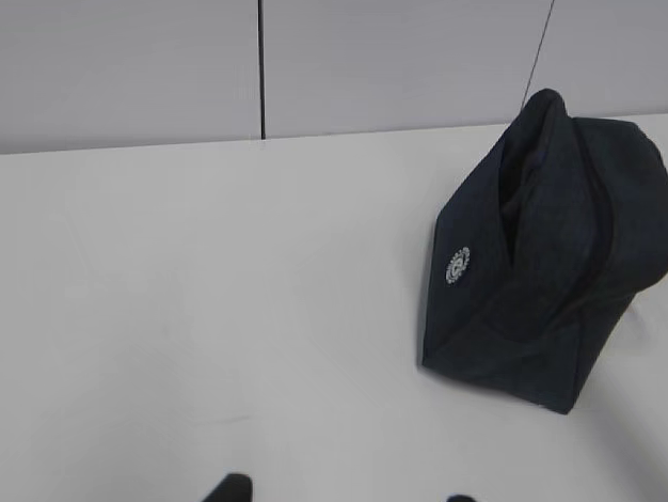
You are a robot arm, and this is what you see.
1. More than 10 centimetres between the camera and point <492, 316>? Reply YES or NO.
YES
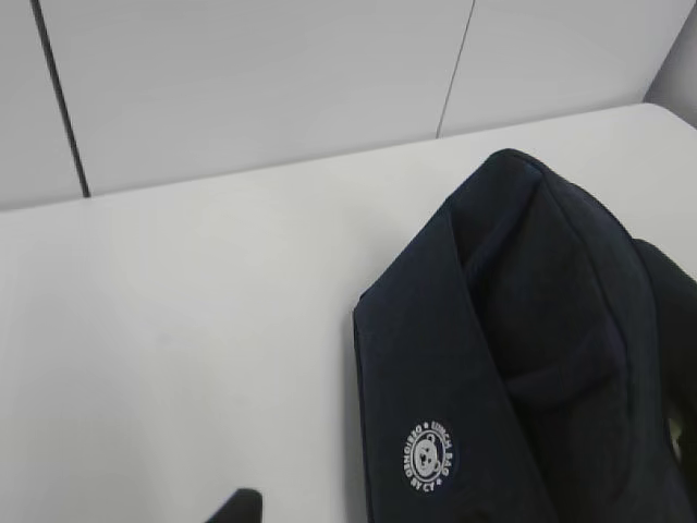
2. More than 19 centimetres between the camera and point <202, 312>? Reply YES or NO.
YES
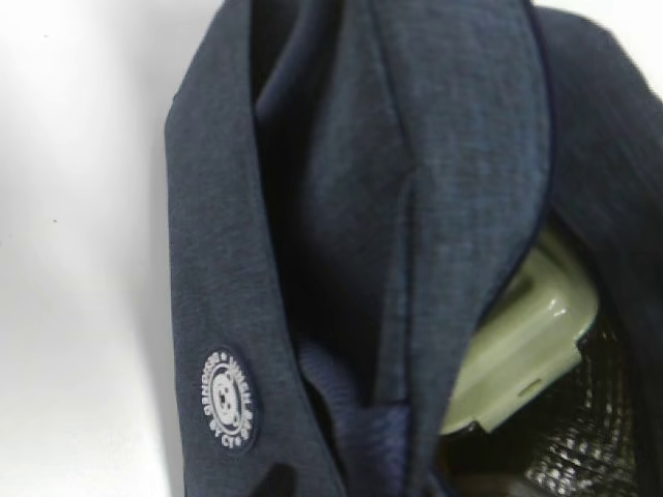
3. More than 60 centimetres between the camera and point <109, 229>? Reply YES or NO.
NO
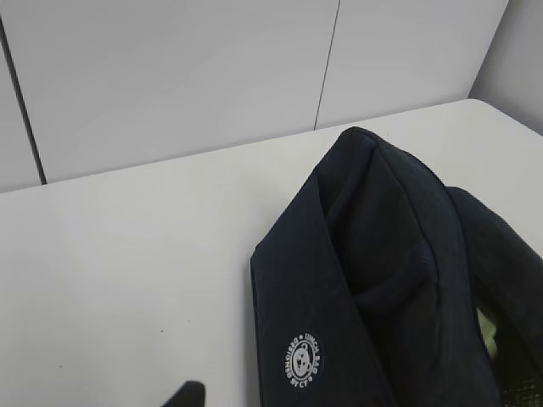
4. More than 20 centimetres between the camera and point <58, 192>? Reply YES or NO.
YES
